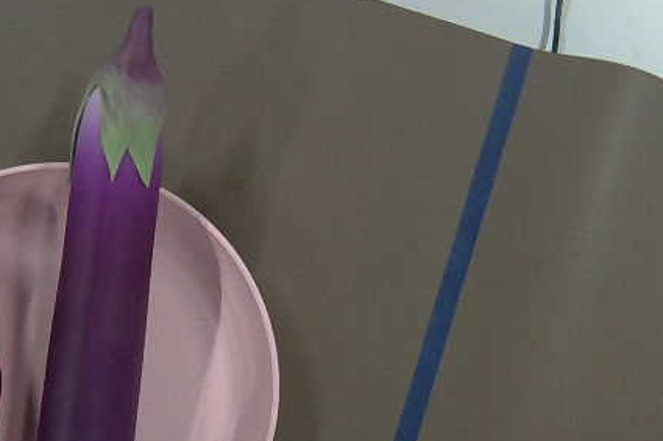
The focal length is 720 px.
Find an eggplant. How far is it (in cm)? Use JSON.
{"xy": [88, 416], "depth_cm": 29.7}
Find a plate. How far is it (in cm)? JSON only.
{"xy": [209, 376], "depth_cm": 33.8}
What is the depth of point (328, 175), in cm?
35.3
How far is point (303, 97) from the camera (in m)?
0.357
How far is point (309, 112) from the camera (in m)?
0.356
